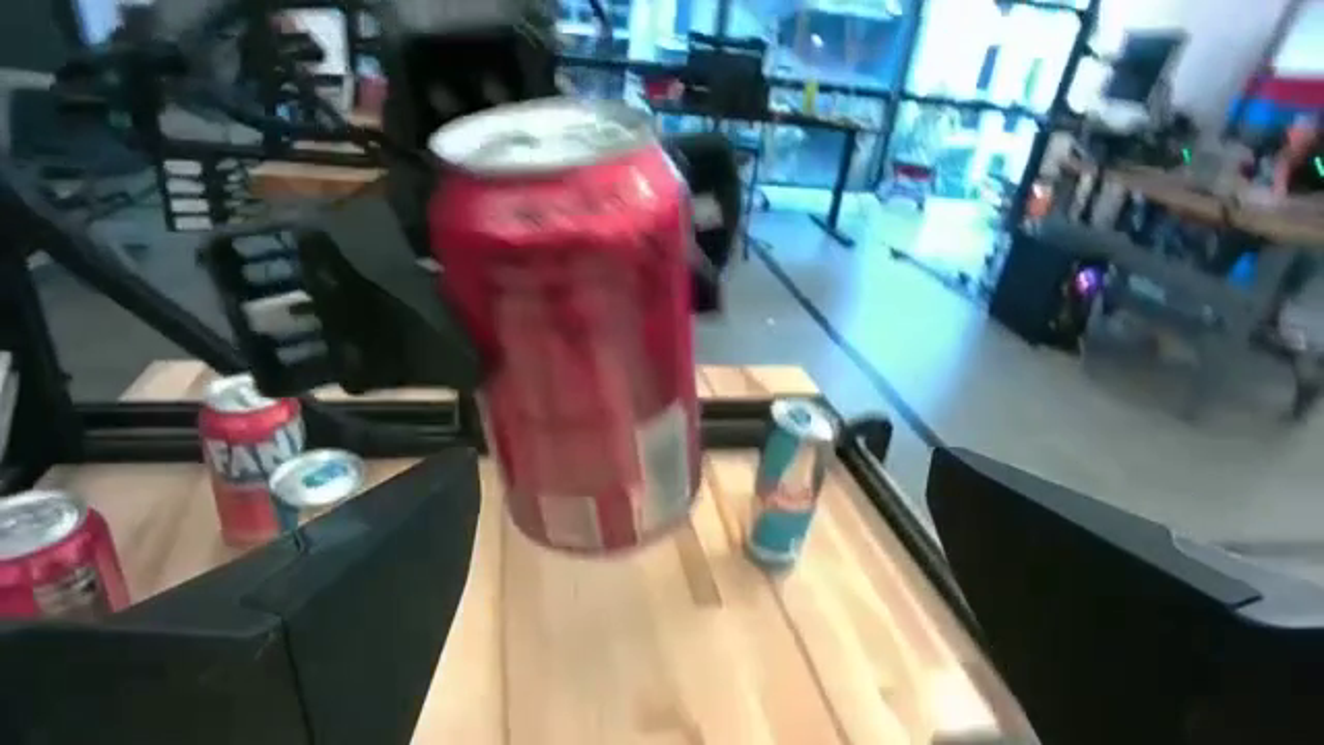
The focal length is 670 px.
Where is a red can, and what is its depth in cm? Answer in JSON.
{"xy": [559, 210], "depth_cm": 14.5}
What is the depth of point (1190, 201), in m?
2.715
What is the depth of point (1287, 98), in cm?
305.6
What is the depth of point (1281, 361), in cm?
281.9
